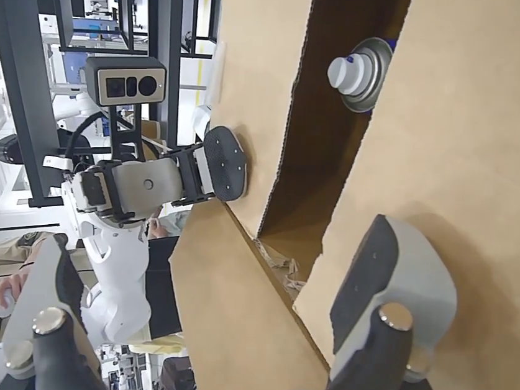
the white cap at pixel column 356, row 72 span across = 0.026 m.
nearest to cam (the box at pixel column 490, row 124|the white cap at pixel column 356, row 72) = The box.
